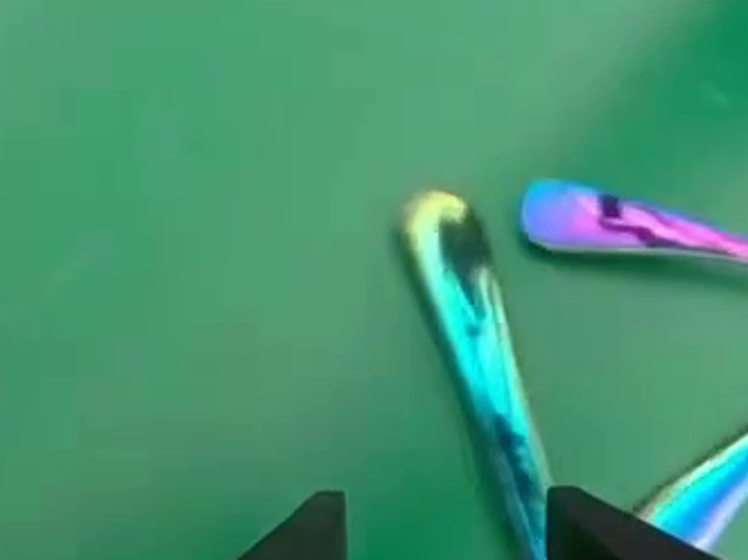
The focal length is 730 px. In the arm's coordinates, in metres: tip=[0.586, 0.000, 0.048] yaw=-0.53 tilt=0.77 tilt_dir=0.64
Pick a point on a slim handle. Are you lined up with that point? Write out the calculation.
Slim handle: pixel (491, 409)
Going straight down, the gripper lands at: (358, 543)
Offset right in the image ≈ 0.029 m
Offset up in the image ≈ 0.030 m
Image right, in the arm's axes = (cos(yaw), sin(yaw)) = (cos(-0.53), sin(-0.53)) = (0.863, -0.506)
Image up, in the arm's axes = (-sin(yaw), cos(yaw)) = (0.506, 0.863)
Move = offset right · image right + offset up · image up = 0.029 · (0.863, -0.506) + 0.030 · (0.506, 0.863) = (0.040, 0.011) m
New position = tip + move = (0.586, 0.000) + (0.040, 0.011) = (0.626, 0.011) m
Distance to move = √(0.040² + 0.011²) = 0.041 m
Lined up (within 0.02 m)? 0.041 ≥ 0.02, so no
